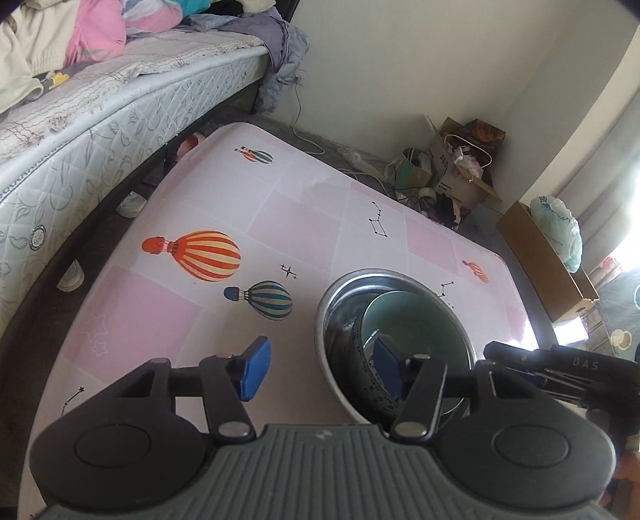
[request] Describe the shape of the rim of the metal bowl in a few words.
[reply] Round, like a circle
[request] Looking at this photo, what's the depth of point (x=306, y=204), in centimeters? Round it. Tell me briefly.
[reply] In camera coordinates, point (x=306, y=204) has a depth of 39 cm.
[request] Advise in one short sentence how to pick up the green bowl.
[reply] Grip it firmly by the rim and lift it straight up so it clears the metal bowl around it.
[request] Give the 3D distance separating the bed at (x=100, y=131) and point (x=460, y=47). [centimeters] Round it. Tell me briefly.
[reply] Going straight from the bed at (x=100, y=131) to point (x=460, y=47) covers 170 cm.
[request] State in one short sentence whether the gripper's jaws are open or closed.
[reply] The gripper's jaws are open, with a gap between the blue tips.
